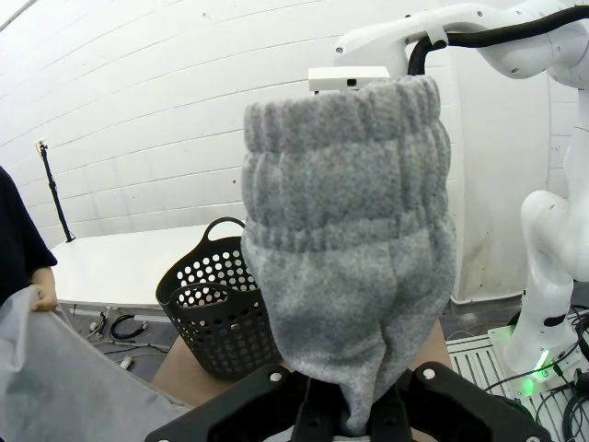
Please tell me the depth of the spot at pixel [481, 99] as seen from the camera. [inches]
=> roughly 53.8 in
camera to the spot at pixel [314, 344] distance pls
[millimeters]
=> roughly 83 mm
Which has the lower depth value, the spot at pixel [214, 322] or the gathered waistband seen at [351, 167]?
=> the gathered waistband seen at [351, 167]
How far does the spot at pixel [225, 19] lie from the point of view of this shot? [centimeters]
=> roughly 143.8 cm
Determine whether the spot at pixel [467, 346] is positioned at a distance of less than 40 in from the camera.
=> yes
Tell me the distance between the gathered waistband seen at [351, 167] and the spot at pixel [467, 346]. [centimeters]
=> roughly 83.0 cm
